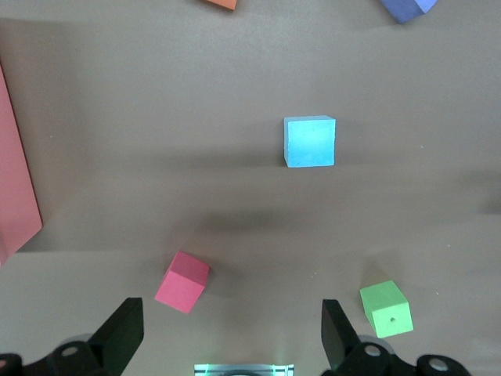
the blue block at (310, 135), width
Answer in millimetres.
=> About 64 mm across.
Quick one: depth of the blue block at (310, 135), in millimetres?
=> The camera is 386 mm from the blue block at (310, 135).
